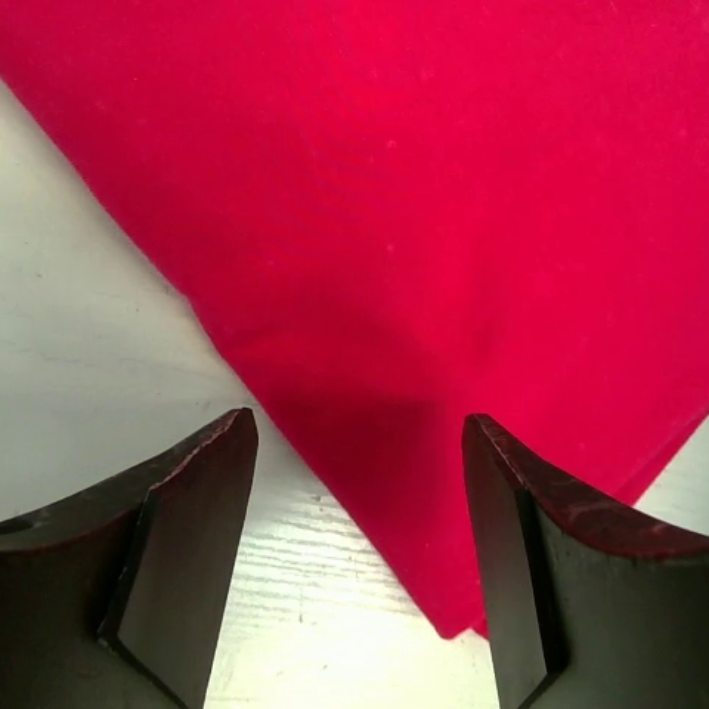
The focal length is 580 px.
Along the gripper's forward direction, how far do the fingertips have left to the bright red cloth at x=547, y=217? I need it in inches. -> ~2.4 in.
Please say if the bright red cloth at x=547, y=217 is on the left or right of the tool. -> Right.
